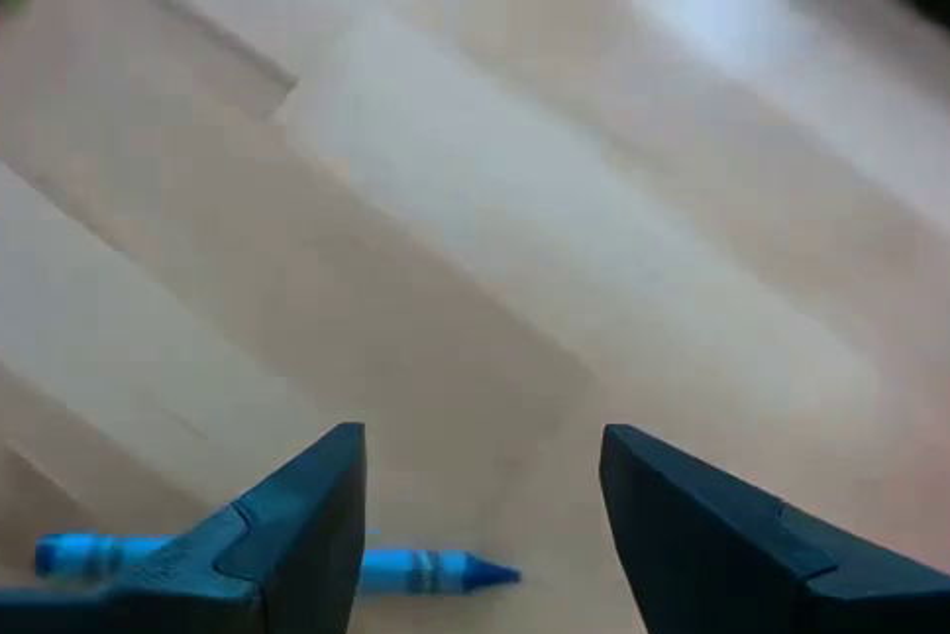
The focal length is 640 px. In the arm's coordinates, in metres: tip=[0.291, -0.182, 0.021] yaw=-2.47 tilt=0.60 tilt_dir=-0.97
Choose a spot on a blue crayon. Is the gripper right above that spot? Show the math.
Blue crayon: pixel (413, 572)
Going straight down, the gripper lands at: (481, 472)
Error right in the picture ≈ -0.014 m
Error up in the picture ≈ -0.021 m
Picture right, in the arm's axes = (cos(yaw), sin(yaw)) = (cos(-2.47), sin(-2.47)) = (-0.783, -0.622)
Picture up, in the arm's axes = (-sin(yaw), cos(yaw)) = (0.622, -0.783)
Move = error right · picture right + error up · picture up = -0.014 · (-0.783, -0.622) + (-0.021) · (0.622, -0.783) = (-0.002, 0.025) m
Target = tip + move = (0.291, -0.182) + (-0.002, 0.025) = (0.289, -0.157) m
Distance to move = √((-0.002)² + 0.025²) = 0.025 m
Lined up (within 0.02 m)? 0.025 ≥ 0.02, so no
